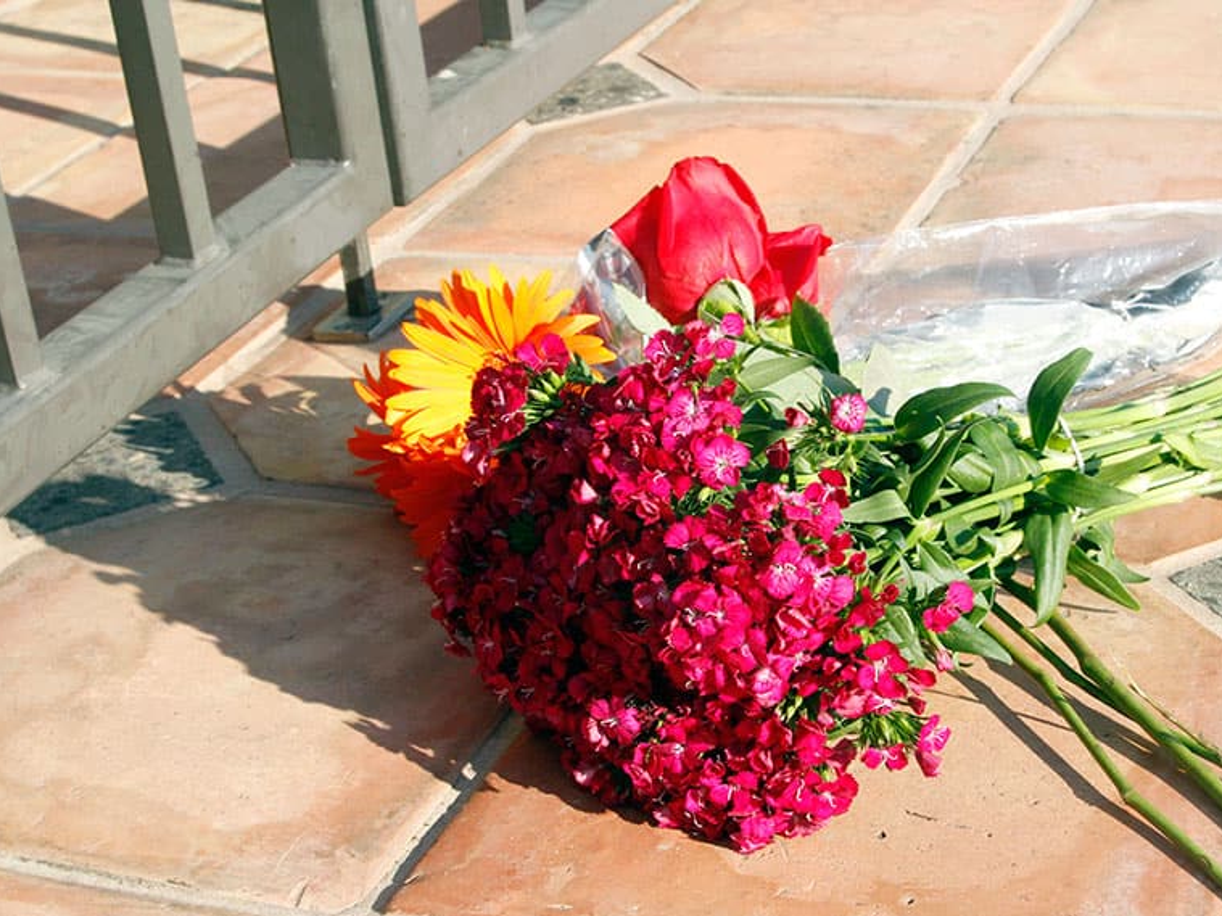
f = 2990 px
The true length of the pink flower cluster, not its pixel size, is 203 mm.
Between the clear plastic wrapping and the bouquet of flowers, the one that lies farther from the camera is the clear plastic wrapping.
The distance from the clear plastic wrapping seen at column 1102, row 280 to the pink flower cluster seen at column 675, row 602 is 478 mm.
